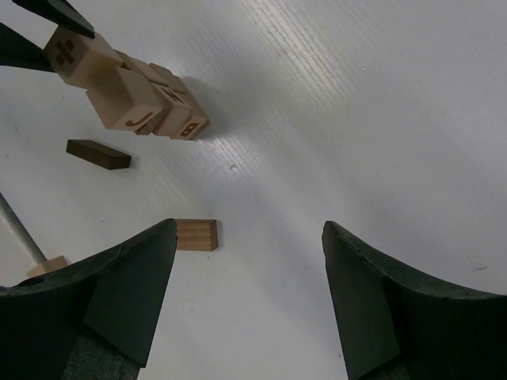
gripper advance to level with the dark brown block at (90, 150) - 15cm
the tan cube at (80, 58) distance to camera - 19cm
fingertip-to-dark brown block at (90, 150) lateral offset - 17cm to the left
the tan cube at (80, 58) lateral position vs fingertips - 11cm to the left
